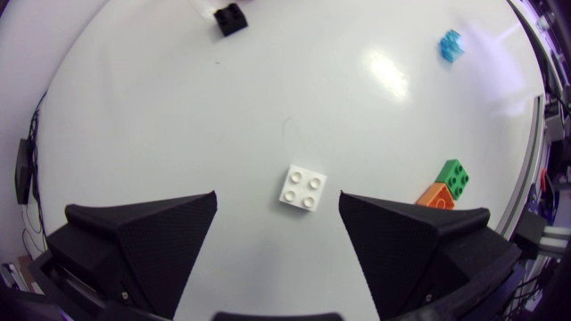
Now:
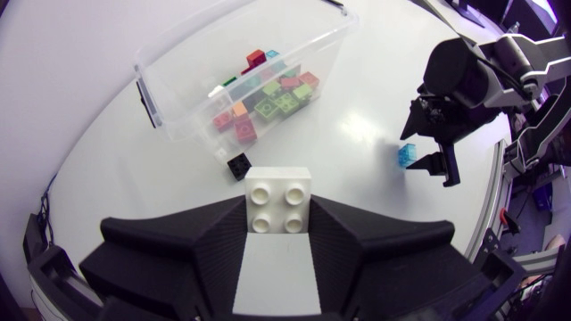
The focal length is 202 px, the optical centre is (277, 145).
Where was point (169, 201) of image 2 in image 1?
[139, 72]
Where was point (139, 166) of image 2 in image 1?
[119, 46]
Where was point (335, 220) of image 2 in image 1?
on the gripper
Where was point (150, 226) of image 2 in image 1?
on the gripper
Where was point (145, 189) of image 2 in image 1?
[119, 67]
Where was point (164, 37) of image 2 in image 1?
out of view
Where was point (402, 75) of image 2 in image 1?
out of view
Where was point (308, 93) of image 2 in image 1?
out of view
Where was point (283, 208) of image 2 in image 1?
moved
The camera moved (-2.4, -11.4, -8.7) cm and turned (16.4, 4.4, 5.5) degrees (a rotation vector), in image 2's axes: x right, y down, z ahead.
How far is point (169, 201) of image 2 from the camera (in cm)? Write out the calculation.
Match in image 1: (139, 72)
Lens distortion: too large to triangulate
Depth ≈ 30.6 cm
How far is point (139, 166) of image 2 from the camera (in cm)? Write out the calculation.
Match in image 1: (119, 46)
Lens distortion: too large to triangulate
Depth ≈ 33.5 cm
